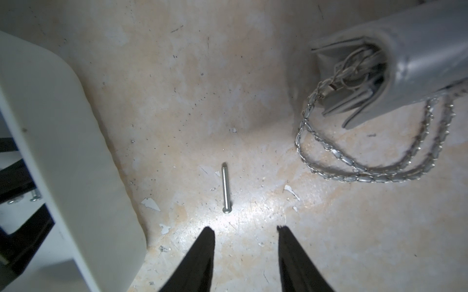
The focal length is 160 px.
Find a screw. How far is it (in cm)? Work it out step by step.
Position in the image: (226, 193)
Edge pixels: (226, 163), (227, 212)
Apparent span = √((227 - 226)² + (212 - 163)²) = 49 px
Physical span ≈ 4.6 cm
Depth = focal length × physical span / apparent span = 160 × 4.6 / 49 = 15.0 cm
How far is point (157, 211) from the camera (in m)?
0.170
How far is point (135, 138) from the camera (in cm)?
16.0
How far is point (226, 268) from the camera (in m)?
0.177
